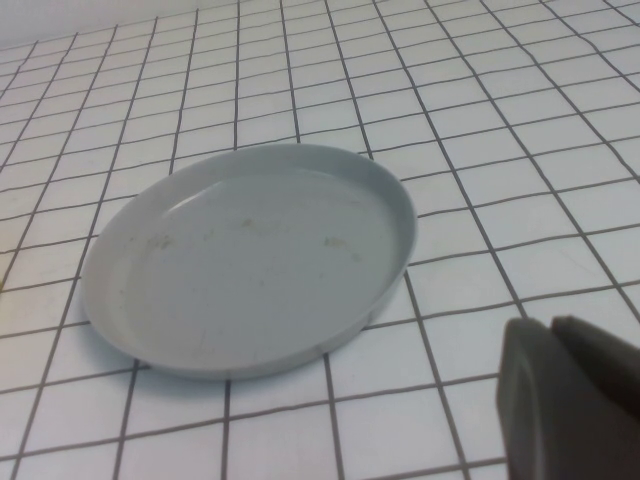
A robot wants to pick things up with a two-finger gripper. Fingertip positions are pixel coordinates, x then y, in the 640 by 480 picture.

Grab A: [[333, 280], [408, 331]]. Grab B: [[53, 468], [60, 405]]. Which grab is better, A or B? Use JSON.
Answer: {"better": "A", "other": "misses"}

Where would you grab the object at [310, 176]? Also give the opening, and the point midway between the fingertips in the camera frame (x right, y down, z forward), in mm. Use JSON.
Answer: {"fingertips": [[65, 298], [152, 282]], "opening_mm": 54, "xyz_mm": [-127, 23, 371]}

